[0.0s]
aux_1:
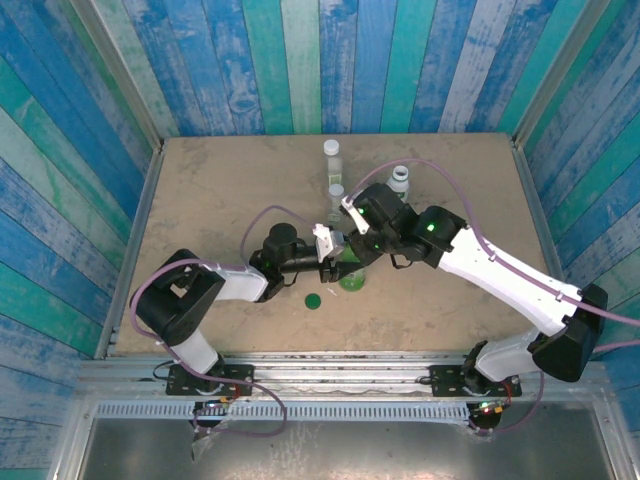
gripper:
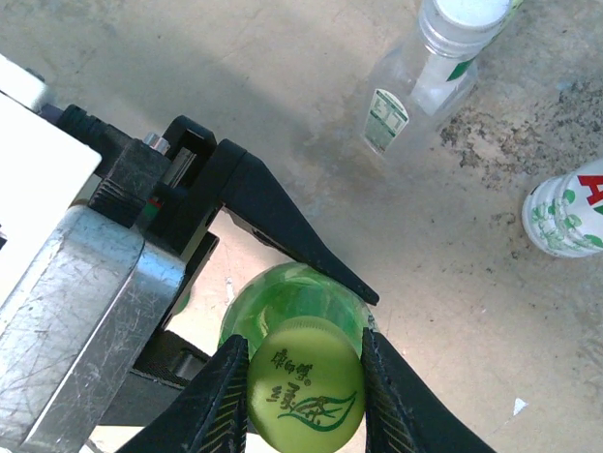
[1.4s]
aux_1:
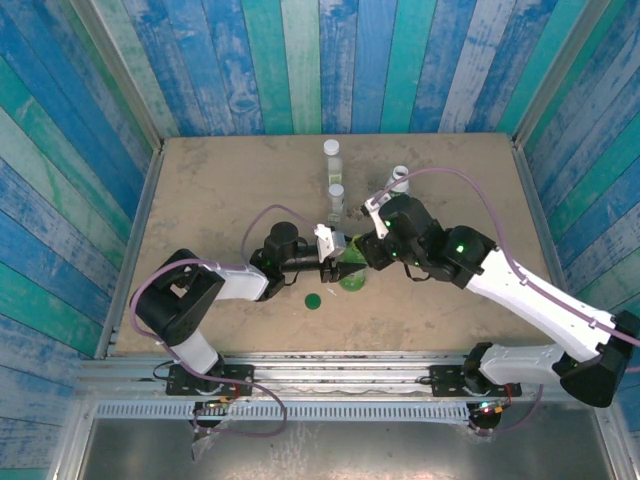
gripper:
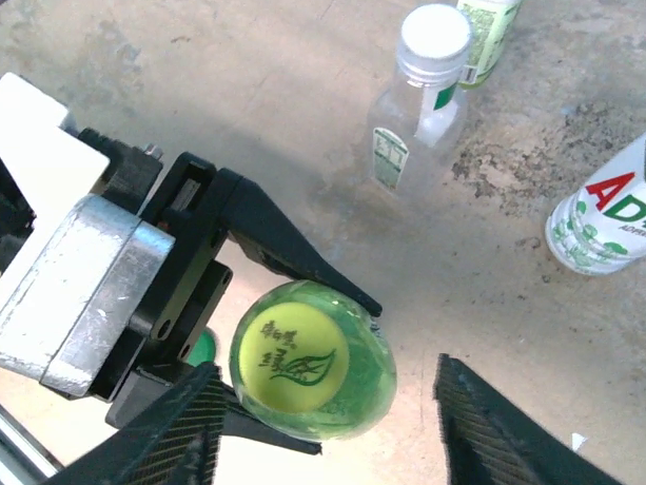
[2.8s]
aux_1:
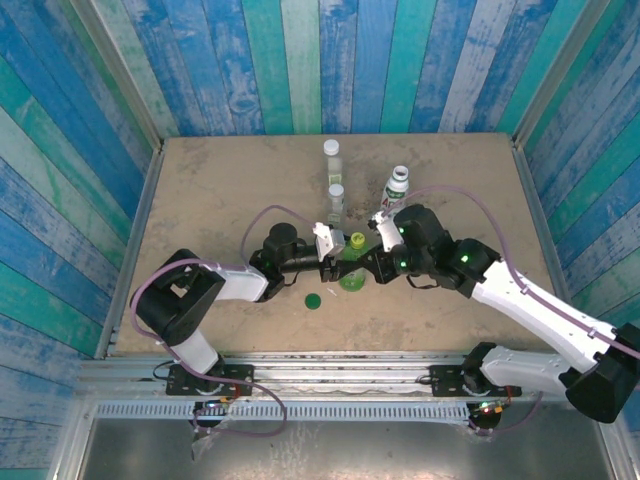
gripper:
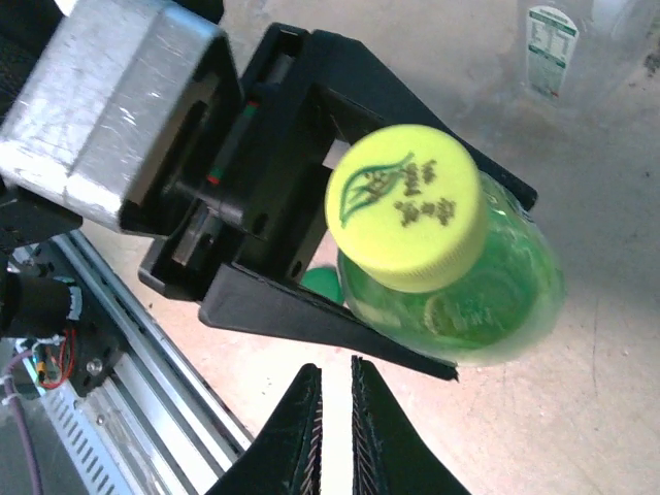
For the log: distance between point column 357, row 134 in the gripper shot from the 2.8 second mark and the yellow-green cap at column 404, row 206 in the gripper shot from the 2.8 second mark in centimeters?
8.1 centimeters
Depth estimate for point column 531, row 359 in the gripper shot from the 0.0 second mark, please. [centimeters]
30.4 centimeters
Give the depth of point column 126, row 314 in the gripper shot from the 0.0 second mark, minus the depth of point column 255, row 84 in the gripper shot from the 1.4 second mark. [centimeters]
-35.3 centimeters
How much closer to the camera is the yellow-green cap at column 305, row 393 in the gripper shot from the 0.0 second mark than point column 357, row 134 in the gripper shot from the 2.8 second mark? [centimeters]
5.8 centimeters
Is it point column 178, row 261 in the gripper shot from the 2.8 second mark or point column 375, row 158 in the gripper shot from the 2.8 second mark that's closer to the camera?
point column 375, row 158 in the gripper shot from the 2.8 second mark
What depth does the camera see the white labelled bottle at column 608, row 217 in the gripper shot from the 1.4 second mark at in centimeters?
25.9 centimeters
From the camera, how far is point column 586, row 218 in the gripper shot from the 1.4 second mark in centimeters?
27.9 centimeters
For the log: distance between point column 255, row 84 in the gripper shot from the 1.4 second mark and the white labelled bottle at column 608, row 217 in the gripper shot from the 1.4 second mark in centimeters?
33.1 centimeters
